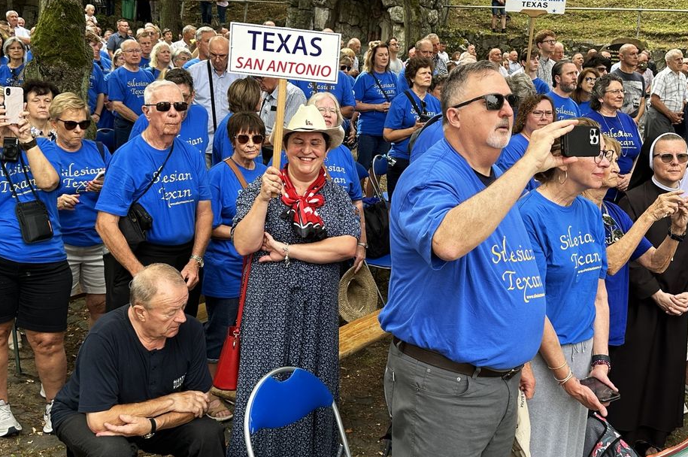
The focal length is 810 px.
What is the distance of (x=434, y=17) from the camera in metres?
25.4

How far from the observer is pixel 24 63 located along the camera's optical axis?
9.78 metres

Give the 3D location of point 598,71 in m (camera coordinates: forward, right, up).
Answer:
(8.56, 2.72, 1.68)

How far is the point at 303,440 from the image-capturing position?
154 inches

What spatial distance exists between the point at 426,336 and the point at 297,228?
1.33 meters

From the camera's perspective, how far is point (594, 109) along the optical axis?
22.7ft

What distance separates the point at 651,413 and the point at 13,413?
397cm

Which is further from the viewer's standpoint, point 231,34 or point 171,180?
point 171,180

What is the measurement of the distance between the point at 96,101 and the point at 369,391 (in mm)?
4807

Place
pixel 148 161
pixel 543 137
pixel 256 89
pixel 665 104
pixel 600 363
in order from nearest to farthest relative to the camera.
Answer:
1. pixel 543 137
2. pixel 600 363
3. pixel 148 161
4. pixel 256 89
5. pixel 665 104

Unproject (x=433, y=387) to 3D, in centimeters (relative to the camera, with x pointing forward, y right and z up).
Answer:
(274, 30, -54)

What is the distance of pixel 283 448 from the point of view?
3.87m

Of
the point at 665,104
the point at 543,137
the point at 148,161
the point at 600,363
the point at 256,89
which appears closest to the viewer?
the point at 543,137

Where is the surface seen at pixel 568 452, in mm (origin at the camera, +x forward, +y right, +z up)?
(3524, 991, -990)

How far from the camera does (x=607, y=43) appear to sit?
22.2m

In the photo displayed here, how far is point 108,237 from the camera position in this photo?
450cm

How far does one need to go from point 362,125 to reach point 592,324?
6155 mm

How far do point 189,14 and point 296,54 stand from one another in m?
27.4

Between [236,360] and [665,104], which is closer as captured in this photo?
[236,360]

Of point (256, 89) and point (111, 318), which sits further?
point (256, 89)

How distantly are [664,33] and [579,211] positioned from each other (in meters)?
22.8

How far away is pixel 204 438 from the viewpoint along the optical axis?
370 centimetres

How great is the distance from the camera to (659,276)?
4.88 metres
